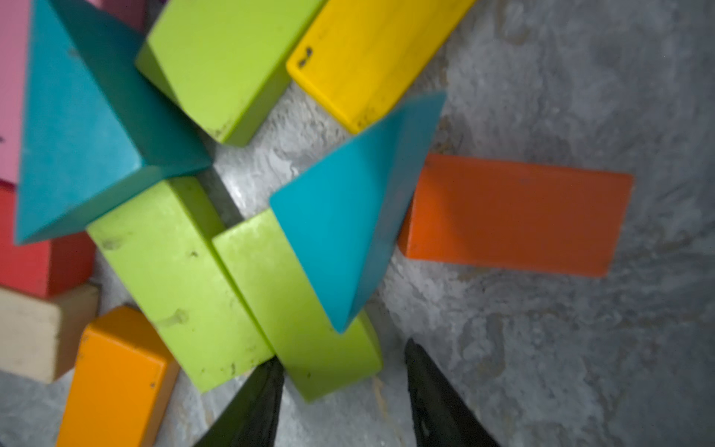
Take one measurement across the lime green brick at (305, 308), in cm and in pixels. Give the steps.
Real size ≈ 6.1 cm
Edge pixels: (250, 218), (351, 383)
Size in the image = √((351 - 250)² + (383 - 218)²) = 193 px
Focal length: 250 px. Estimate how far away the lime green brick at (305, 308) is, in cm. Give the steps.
Distance from the camera = focal length × real size / size in the image = 250 × 6.1 / 193 = 7.9 cm
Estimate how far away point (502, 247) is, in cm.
7.5
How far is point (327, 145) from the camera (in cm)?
8.1
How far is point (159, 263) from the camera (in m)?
0.075
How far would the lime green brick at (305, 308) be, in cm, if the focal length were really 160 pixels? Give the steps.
Distance from the camera = focal length × real size / size in the image = 160 × 6.1 / 193 = 5.1 cm
